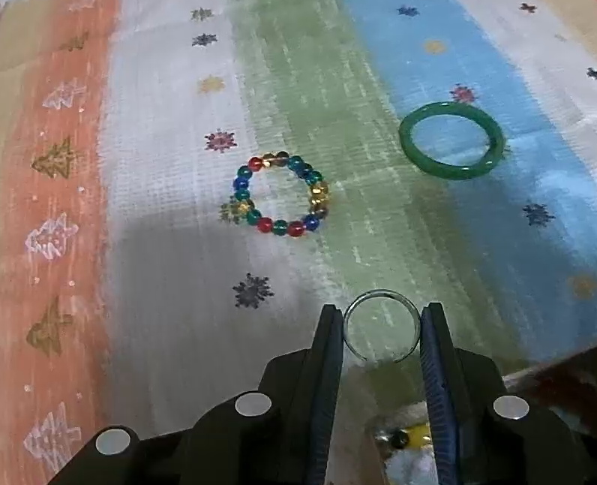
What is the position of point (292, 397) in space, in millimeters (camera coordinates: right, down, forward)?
(-2, 29, 83)

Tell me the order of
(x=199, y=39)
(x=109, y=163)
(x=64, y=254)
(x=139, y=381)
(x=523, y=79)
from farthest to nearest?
1. (x=199, y=39)
2. (x=523, y=79)
3. (x=109, y=163)
4. (x=64, y=254)
5. (x=139, y=381)

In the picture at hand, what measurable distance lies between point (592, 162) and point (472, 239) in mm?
131

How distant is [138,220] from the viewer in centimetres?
29.1

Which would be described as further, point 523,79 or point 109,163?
point 523,79

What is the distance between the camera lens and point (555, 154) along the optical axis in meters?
0.302

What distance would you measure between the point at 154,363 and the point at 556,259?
250 millimetres

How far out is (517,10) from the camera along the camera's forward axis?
15.82 inches

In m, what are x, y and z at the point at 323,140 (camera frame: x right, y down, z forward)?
(0.017, -0.072, 0.319)

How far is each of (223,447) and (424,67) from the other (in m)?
0.356

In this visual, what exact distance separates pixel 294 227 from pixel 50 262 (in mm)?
167

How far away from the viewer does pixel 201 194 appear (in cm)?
30.0

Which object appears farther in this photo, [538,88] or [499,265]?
[538,88]

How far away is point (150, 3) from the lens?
0.421 metres

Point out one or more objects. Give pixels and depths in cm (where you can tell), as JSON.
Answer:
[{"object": "thin silver ring", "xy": [379, 325]}, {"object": "striped bedspread", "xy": [20, 162], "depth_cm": 32.3}]

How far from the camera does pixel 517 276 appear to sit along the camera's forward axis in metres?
0.257

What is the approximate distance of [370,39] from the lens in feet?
1.231

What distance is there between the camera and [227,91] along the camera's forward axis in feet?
1.141
